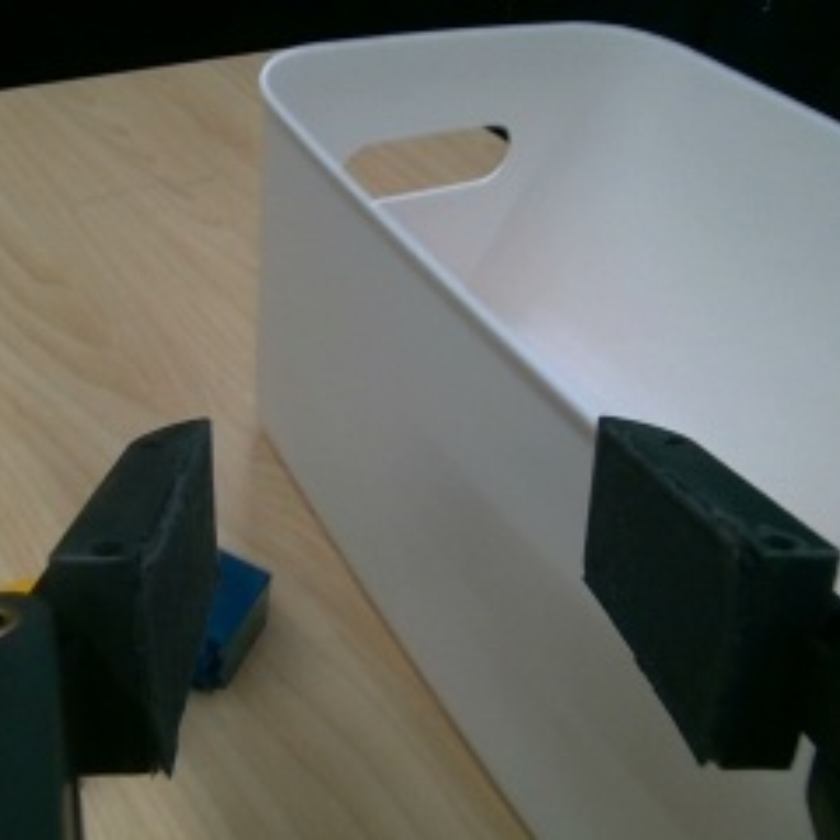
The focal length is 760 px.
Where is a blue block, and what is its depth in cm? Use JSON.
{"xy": [232, 614], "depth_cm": 23.1}
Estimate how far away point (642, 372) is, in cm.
34.0
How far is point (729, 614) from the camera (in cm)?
7.1
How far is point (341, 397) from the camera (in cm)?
23.0
